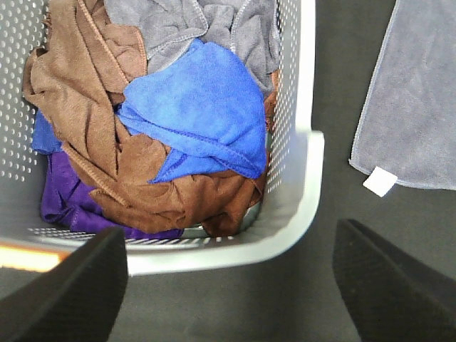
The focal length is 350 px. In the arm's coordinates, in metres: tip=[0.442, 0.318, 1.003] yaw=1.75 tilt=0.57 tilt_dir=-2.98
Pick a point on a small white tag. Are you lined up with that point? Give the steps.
Small white tag: at (380, 181)
Where the gripper would land: (221, 238)
Error right in the image ≈ 0.184 m
Error up in the image ≈ 0.062 m
Image right, in the arm's axes = (cos(yaw), sin(yaw)) = (cos(1.75), sin(1.75)) = (-0.178, 0.984)
Image up, in the arm's axes = (-sin(yaw), cos(yaw)) = (-0.984, -0.178)
Move = error right × image right + error up × image up = 0.184 × (-0.178, 0.984) + 0.062 × (-0.984, -0.178) = (-0.094, 0.170) m
Target = tip + move = (0.442, 0.318) + (-0.094, 0.170) = (0.348, 0.488) m
Distance to move = √((-0.094)² + 0.170²) = 0.194 m
Lined up (within 0.02 m)? 0.194 ≥ 0.02, so no
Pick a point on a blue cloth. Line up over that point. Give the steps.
Blue cloth: at (200, 106)
Where the gripper would land: (221, 238)
Error right in the image ≈ -0.021 m
Error up in the image ≈ 0.126 m
Image right, in the arm's axes = (cos(yaw), sin(yaw)) = (cos(1.75), sin(1.75)) = (-0.178, 0.984)
Image up, in the arm's axes = (-sin(yaw), cos(yaw)) = (-0.984, -0.178)
Move = error right × image right + error up × image up = -0.021 × (-0.178, 0.984) + 0.126 × (-0.984, -0.178) = (-0.120, -0.043) m
Target = tip + move = (0.442, 0.318) + (-0.120, -0.043) = (0.322, 0.275) m
Distance to move = √((-0.120)² + (-0.043)²) = 0.127 m
Lined up before the move (within 0.02 m)? 0.127 ≥ 0.02, so no
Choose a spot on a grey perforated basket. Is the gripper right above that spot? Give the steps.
Grey perforated basket: at (290, 202)
Where the gripper would land: (221, 238)
Error right in the image ≈ 0.046 m
Error up in the image ≈ 0.023 m
Image right, in the arm's axes = (cos(yaw), sin(yaw)) = (cos(1.75), sin(1.75)) = (-0.178, 0.984)
Image up, in the arm's axes = (-sin(yaw), cos(yaw)) = (-0.984, -0.178)
Move = error right × image right + error up × image up = 0.046 × (-0.178, 0.984) + 0.023 × (-0.984, -0.178) = (-0.031, 0.041) m
Target = tip + move = (0.442, 0.318) + (-0.031, 0.041) = (0.411, 0.359) m
Distance to move = √((-0.031)² + 0.041²) = 0.051 m
Lined up (within 0.02 m)? 0.051 ≥ 0.02, so no
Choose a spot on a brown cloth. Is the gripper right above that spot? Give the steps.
Brown cloth: at (95, 55)
Where the gripper would land: (221, 238)
Error right in the image ≈ -0.128 m
Error up in the image ≈ 0.177 m
Image right, in the arm's axes = (cos(yaw), sin(yaw)) = (cos(1.75), sin(1.75)) = (-0.178, 0.984)
Image up, in the arm's axes = (-sin(yaw), cos(yaw)) = (-0.984, -0.178)
Move = error right × image right + error up × image up = -0.128 × (-0.178, 0.984) + 0.177 × (-0.984, -0.178) = (-0.151, -0.157) m
Target = tip + move = (0.442, 0.318) + (-0.151, -0.157) = (0.291, 0.161) m
Distance to move = √((-0.151)² + (-0.157)²) = 0.218 m
Lined up (within 0.02 m)? 0.218 ≥ 0.02, so no
